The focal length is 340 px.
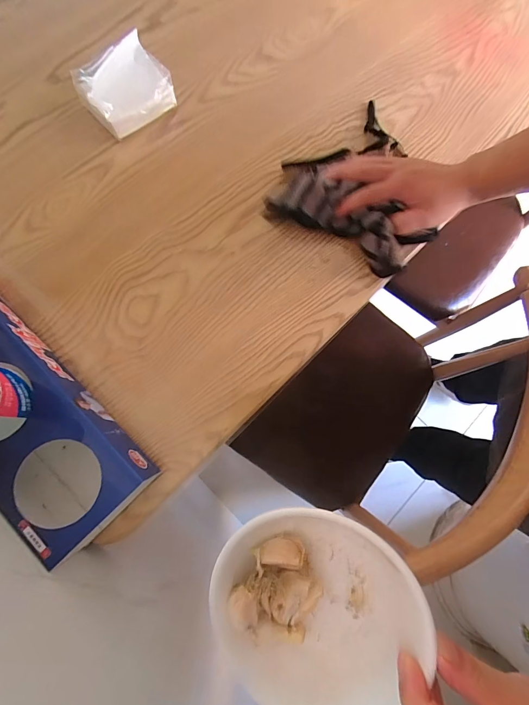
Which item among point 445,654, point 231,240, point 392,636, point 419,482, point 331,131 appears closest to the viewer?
point 445,654

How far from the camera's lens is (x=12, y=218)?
43.6 cm

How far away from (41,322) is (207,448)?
239 millimetres

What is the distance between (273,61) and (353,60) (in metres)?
0.117

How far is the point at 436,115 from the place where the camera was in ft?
1.610

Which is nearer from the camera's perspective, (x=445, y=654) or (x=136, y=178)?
(x=445, y=654)

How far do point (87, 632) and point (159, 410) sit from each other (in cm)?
19.2

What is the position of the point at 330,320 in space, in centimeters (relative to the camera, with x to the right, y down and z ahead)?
(8.0, -3.9, 41.7)

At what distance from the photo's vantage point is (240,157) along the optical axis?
1.485 ft

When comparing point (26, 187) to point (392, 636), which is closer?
point (392, 636)

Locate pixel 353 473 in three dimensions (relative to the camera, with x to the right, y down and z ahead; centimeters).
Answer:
(17.7, 24.2, 68.7)

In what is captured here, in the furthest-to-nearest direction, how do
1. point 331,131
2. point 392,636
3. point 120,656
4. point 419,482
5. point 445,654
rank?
point 419,482, point 331,131, point 120,656, point 392,636, point 445,654

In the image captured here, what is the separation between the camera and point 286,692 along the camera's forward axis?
0.797 ft

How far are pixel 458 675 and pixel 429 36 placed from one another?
749 mm

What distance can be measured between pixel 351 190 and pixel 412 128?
0.171 metres

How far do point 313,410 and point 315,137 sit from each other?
48.1cm

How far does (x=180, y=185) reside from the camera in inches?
17.59

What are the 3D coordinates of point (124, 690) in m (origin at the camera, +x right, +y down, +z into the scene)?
(-0.108, 0.260, 0.266)

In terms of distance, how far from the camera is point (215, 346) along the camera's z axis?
39.9cm

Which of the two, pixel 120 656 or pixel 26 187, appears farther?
pixel 26 187

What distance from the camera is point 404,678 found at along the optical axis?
0.208 metres

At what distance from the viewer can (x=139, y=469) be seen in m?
0.327

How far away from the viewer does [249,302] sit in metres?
0.415
